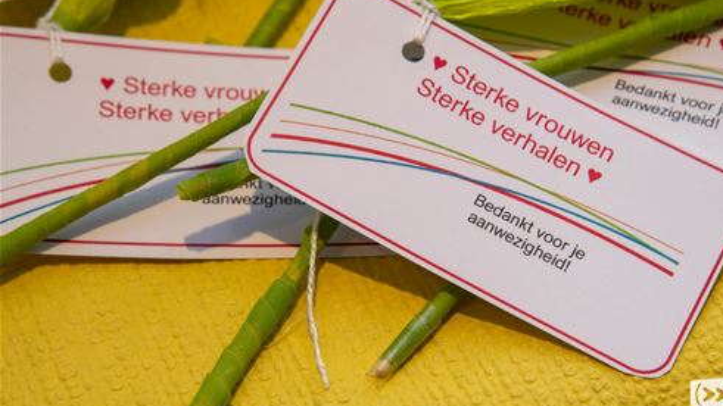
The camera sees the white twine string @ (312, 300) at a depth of 23.6 centimeters.
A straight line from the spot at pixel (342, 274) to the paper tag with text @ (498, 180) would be 3.6 centimeters long.
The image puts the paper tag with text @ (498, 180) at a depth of 23.2 centimeters.
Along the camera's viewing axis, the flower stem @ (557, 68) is 24.1 centimeters out.
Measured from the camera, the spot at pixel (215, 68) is 24.8 centimeters away.
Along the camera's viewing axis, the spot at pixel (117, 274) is 24.2 centimeters out.
